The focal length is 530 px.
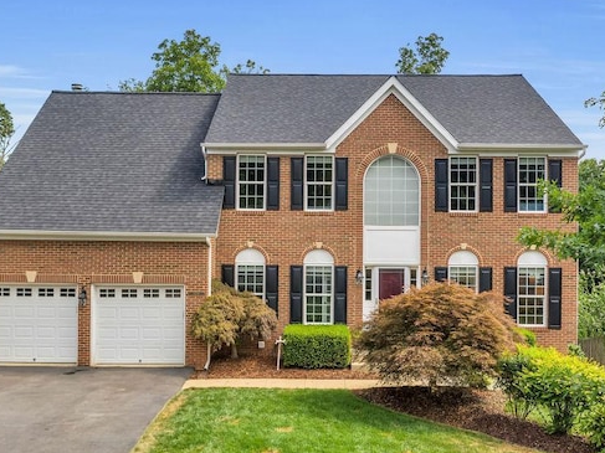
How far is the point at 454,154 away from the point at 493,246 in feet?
10.5

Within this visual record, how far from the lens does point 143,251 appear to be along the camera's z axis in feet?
49.2

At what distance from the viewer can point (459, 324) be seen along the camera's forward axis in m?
11.0

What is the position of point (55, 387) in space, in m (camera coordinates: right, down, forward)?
(-6.04, 3.94, 12.87)

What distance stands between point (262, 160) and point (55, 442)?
33.4ft

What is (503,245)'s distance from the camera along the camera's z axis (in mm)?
16794

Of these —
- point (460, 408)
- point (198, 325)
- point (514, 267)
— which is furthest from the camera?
point (514, 267)

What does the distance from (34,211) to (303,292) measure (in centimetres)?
840

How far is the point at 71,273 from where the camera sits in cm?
1496

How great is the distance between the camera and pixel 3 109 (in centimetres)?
3931

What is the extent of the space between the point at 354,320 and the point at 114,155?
31.6 feet

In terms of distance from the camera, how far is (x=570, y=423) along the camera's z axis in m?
9.83

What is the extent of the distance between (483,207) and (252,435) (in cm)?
1093

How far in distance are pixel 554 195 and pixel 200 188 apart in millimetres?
12204

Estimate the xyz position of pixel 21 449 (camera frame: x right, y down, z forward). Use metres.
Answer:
(-4.78, 3.81, 8.98)

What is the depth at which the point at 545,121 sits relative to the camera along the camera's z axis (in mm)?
17606

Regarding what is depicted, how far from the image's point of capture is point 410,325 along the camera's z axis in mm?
11458

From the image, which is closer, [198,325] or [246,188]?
[198,325]

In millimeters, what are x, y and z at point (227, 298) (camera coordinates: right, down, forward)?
(-2117, 2045, 14947)

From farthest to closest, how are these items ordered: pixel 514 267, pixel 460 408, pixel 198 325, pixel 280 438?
pixel 514 267, pixel 198 325, pixel 460 408, pixel 280 438

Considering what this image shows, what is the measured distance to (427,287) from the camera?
11.9 metres

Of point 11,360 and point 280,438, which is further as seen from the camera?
point 11,360
